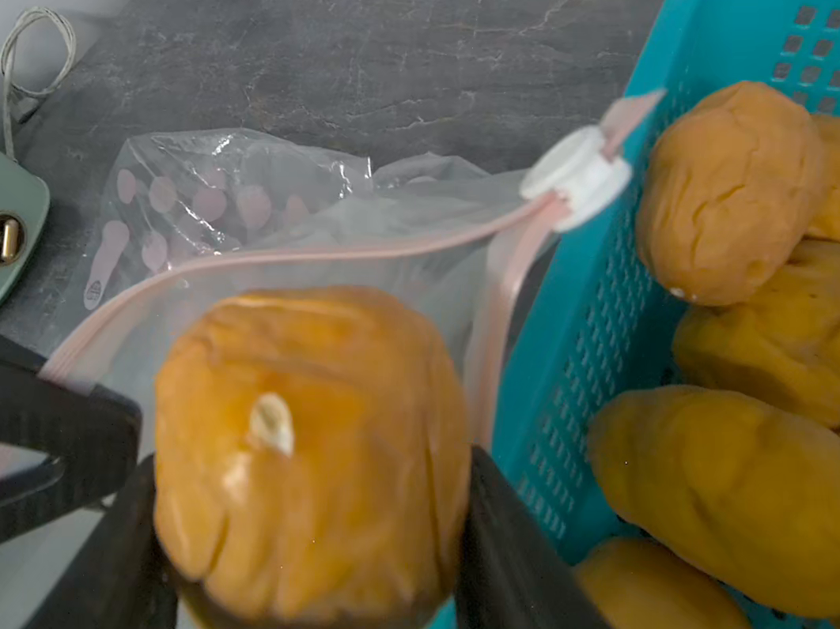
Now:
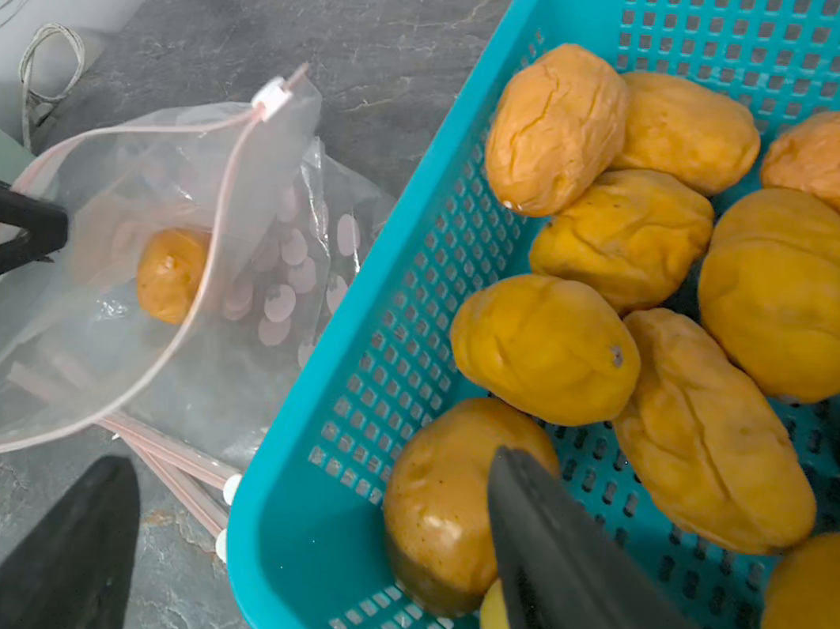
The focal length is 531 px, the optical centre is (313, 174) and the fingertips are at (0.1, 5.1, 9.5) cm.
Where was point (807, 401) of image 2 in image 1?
out of view
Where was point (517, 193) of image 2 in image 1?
[697, 281]
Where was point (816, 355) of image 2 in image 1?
out of view
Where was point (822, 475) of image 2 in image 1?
out of view
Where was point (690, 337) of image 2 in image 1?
out of view
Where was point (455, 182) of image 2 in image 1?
[604, 260]
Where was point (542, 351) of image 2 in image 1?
[782, 531]
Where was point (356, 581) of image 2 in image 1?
out of view
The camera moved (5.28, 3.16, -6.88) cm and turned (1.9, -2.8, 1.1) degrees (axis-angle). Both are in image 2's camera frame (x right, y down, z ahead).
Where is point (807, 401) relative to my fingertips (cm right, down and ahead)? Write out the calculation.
Match in image 1: out of view, so can't triangulate
Estimated depth ~ 21.2 cm
Right of the camera ~ 19.8 cm
Down from the camera ~ 8.5 cm
From the fingertips = (right, down, depth) - fingertips = (19.8, 8.5, 21.2) - (0.1, 5.1, 9.5) = (19.7, 3.4, 11.7) cm
Would closing now pinch that exact spot? no
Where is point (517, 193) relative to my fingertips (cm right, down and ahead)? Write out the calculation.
Match in image 1: (697, 281)
Lens distortion: small
Without the rotation = (697, 281) rotated by (-1.9, 2.8, -1.1) degrees = (743, 296)
Shift in x = 743 - 517 = 226 px
Pixels from centre = 743 - 313 = 430 px
Depth = (focal length * move right - pixels from centre * move ahead) / shift = (531 * 5.28 - 430 * (-6.88)) / 226 = (2803.68 - (-2958.4)) / 226 = 5762.08 / 226 = 25.5 cm
Right of the camera = (x - centre x) * depth / focal length = (517 - 313) * 25.5 / 531 = 9.8 cm
Down from the camera = (y - centre y) * depth / focal length = (193 - 174) * 25.5 / 531 = 0.9 cm
From the fingertips = (right, down, depth) - fingertips = (9.8, 0.9, 25.5) - (0.1, 5.1, 9.5) = (9.7, -4.2, 16.0) cm
Would closing now pinch that exact spot? no
